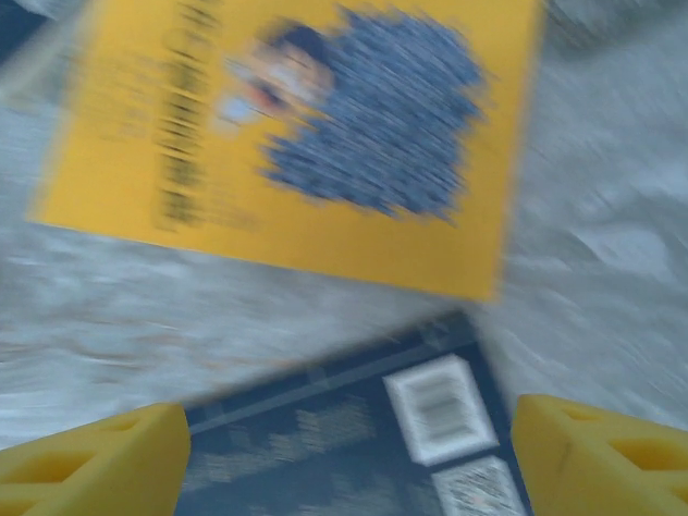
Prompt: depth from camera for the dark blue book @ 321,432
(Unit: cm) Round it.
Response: 17

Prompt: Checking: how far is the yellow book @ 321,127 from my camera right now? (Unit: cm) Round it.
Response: 18

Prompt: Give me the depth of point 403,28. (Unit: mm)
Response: 182

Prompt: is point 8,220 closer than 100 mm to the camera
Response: No.

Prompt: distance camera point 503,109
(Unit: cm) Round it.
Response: 17

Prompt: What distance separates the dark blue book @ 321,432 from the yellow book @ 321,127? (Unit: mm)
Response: 127

